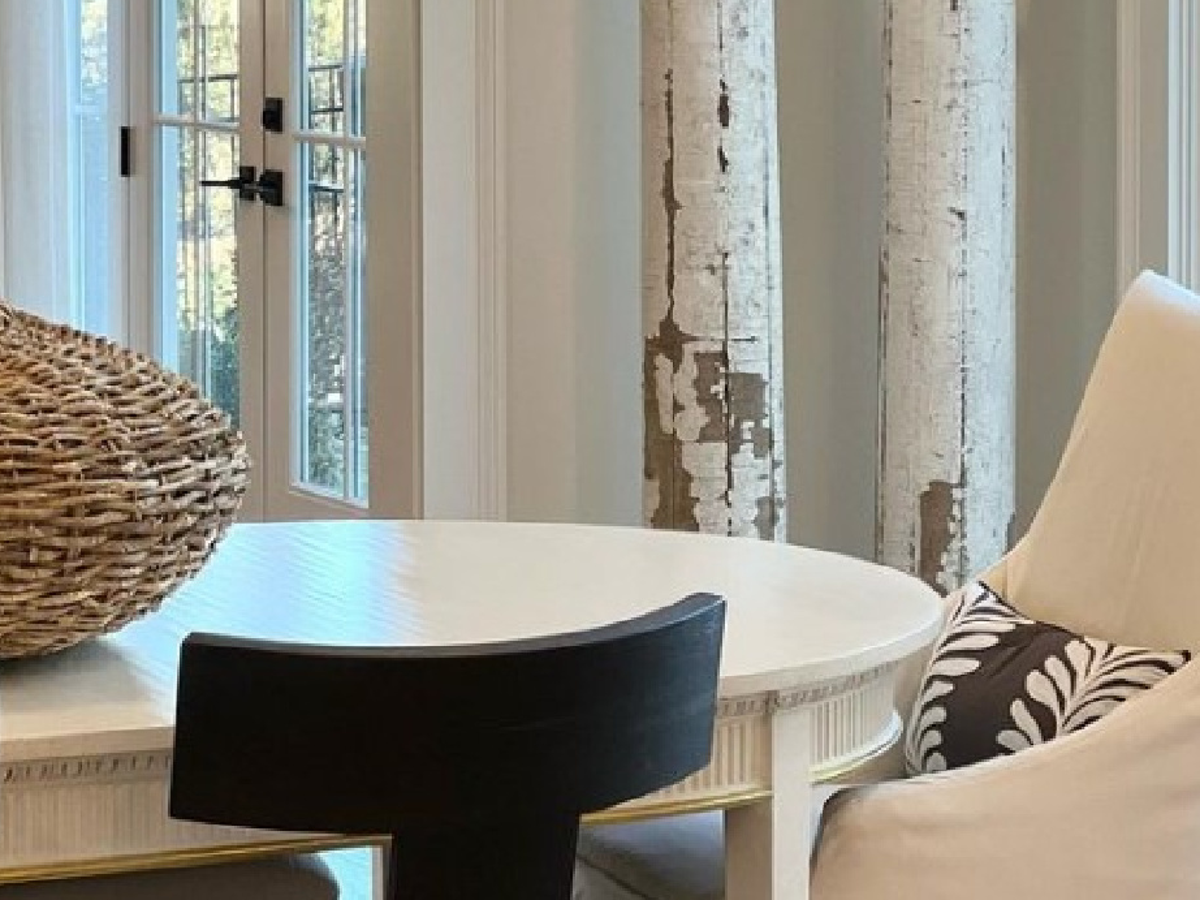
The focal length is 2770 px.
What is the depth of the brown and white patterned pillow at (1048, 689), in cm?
256.8
